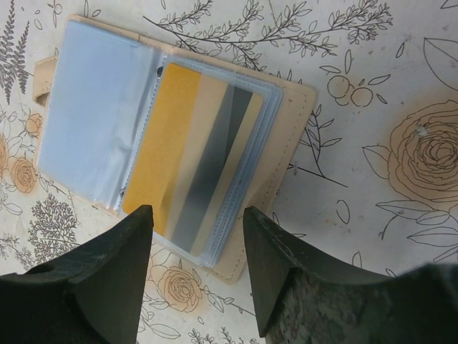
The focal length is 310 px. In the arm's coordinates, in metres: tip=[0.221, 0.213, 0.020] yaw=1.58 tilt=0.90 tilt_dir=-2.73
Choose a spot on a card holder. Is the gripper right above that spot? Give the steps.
Card holder: at (174, 127)
Where the gripper would land: (206, 210)
Offset right in the image: about -0.018 m
Offset up in the image: about 0.042 m
Image right, in the arm's axes = (cos(yaw), sin(yaw)) = (cos(1.58), sin(1.58)) = (-0.009, 1.000)
Image up, in the arm's axes = (-sin(yaw), cos(yaw)) = (-1.000, -0.009)
Move = offset right * image right + offset up * image up = -0.018 * (-0.009, 1.000) + 0.042 * (-1.000, -0.009) = (-0.042, -0.018) m
New position = tip + move = (0.221, 0.213) + (-0.042, -0.018) = (0.179, 0.195) m
Length of the move = sqrt((-0.042)^2 + (-0.018)^2) = 0.046 m
Lined up (within 0.02 m)? 0.046 >= 0.02, so no
